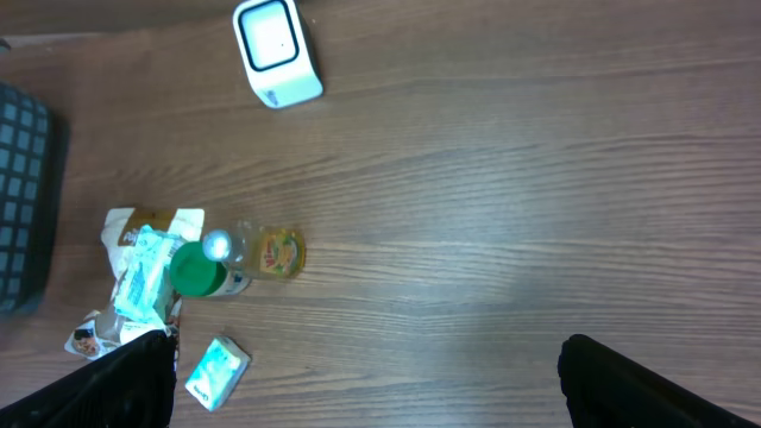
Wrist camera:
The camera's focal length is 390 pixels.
After going 70 centimeters forward, am I still short of the bottle at (263, 250)? -> no
Looking at the image, how far left or right of the fingertips is the bottle at (263, 250)? Round it. -> 12 centimeters to the left
